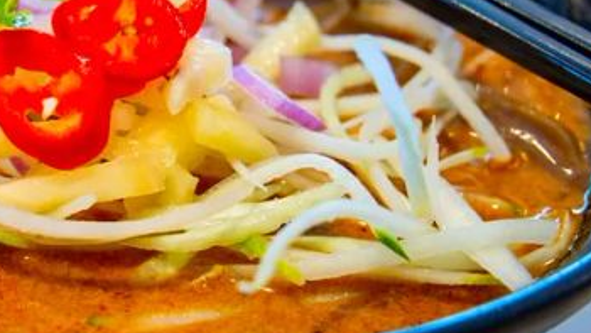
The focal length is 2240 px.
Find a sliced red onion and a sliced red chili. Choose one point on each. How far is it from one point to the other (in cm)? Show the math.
Sliced red onion: at (274, 98), depth ≈ 37.6 cm
Sliced red chili: at (44, 97), depth ≈ 35.4 cm
Offset across the image ≈ 3.8 cm
Depth offset = 37.6 − 35.4 = 2.2 cm
Distance = √(offset across the image² + depth offset²) = √(3.8² + 2.2²) = 4.4 cm
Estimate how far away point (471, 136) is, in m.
0.398
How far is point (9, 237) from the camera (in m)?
0.358
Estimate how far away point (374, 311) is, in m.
0.354
